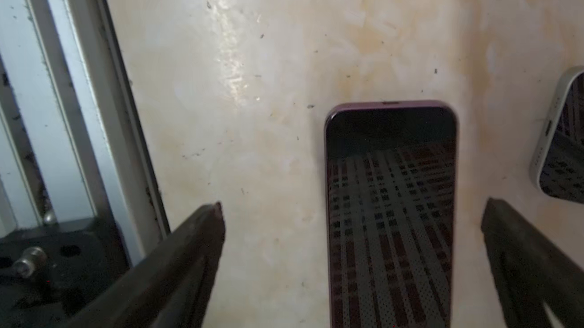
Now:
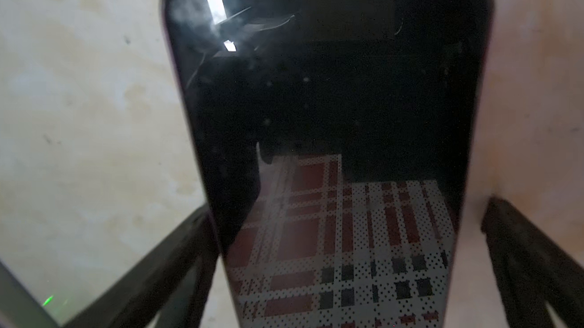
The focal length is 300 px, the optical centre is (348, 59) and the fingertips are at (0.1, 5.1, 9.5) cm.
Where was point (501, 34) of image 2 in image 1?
[462, 131]
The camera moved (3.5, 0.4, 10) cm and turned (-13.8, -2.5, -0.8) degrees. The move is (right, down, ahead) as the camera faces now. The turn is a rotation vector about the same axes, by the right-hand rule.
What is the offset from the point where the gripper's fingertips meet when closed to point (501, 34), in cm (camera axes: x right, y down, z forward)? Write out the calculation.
In image 1: (462, 131)
Lens distortion: small
Without the rotation = (462, 131) rotated by (13.8, 2.5, 0.8) degrees = (473, 60)
Parallax in x = 473 - 501 = -28 px
Pixels from centre = 473 - 348 = 125 px
Depth = (focal length · move right - pixels from centre · move ahead) / parallax = (300 · 3.5 - 125 · 10) / (-28) = (1050 - 1250) / (-28) = -200 / (-28) = 7.1 cm
Right of the camera = (x - centre x) · depth / focal length = (501 - 348) · 7.1 / 300 = 3.6 cm
Down from the camera = (y - centre y) · depth / focal length = (34 - 59) · 7.1 / 300 = -0.6 cm
From the fingertips = (right, down, depth) - fingertips = (3.6, -0.6, 7.1) - (0.1, 5.1, 9.5) = (3.5, -5.7, -2.4) cm
Would the fingertips close on that exact spot? no
